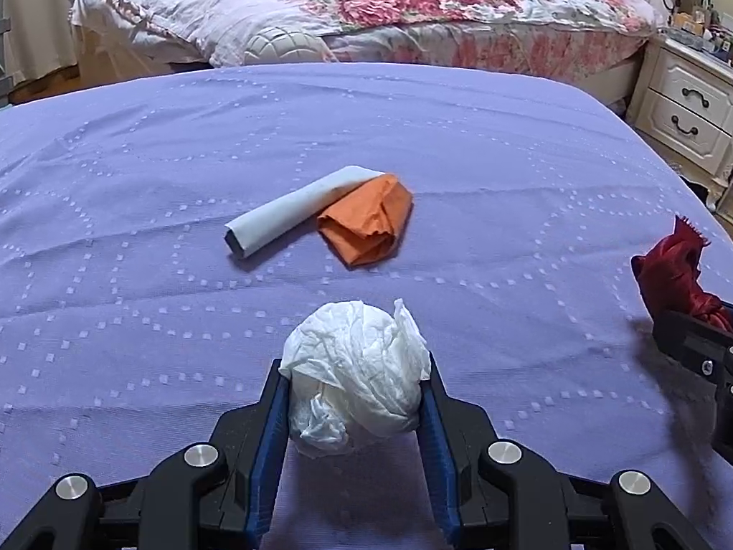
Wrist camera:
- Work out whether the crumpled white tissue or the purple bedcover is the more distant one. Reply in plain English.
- Of the crumpled white tissue and the purple bedcover, the one sitting further away is the purple bedcover.
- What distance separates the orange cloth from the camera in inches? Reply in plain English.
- From the viewpoint of this photo, the orange cloth is 7.6 inches away.
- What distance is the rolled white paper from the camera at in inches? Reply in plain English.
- The camera sees the rolled white paper at a depth of 7.9 inches.
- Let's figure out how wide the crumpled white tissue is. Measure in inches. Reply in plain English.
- For the crumpled white tissue, the width is 1.4 inches.
